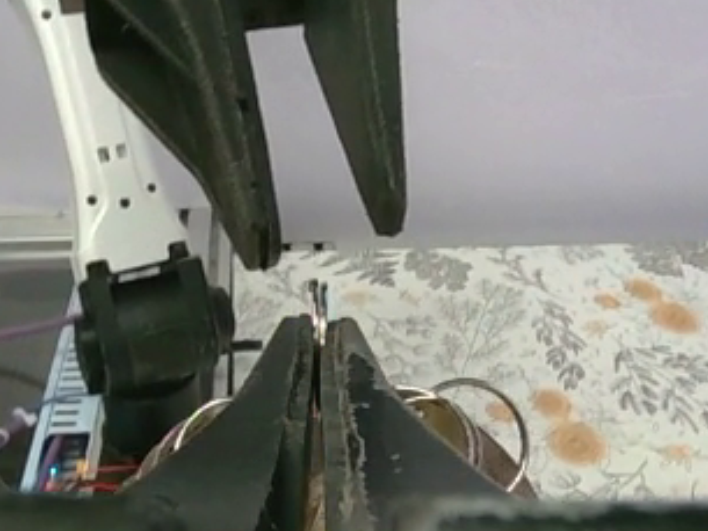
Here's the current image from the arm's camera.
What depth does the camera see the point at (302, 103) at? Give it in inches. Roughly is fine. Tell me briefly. The range from the camera to the point at (302, 103) is 32 inches.
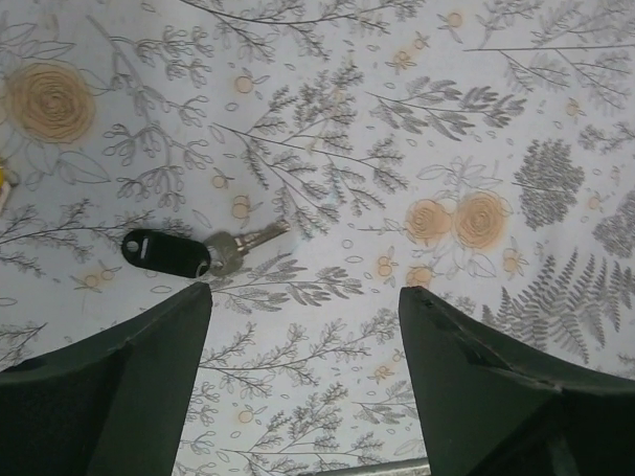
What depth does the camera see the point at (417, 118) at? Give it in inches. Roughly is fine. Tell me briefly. The range from the camera to the point at (417, 118) is 10 inches.
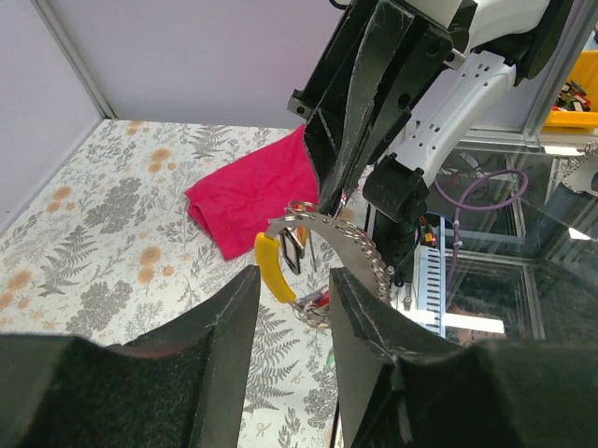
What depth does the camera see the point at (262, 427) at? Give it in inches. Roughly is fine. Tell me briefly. The range from the camera to the point at (262, 427) is 18 inches.
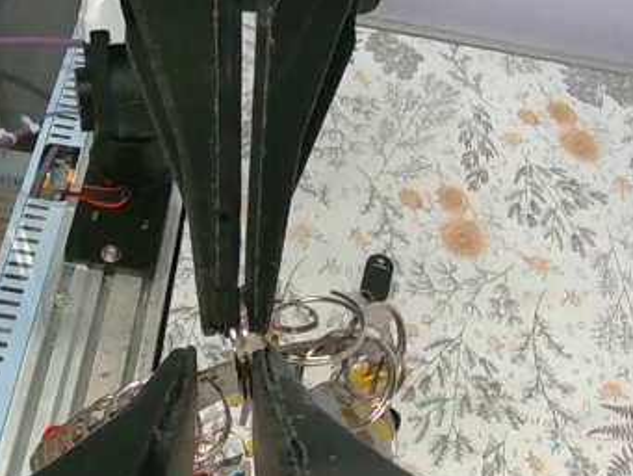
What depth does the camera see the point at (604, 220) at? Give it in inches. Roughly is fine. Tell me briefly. The range from the camera to the point at (604, 220) is 27 inches.
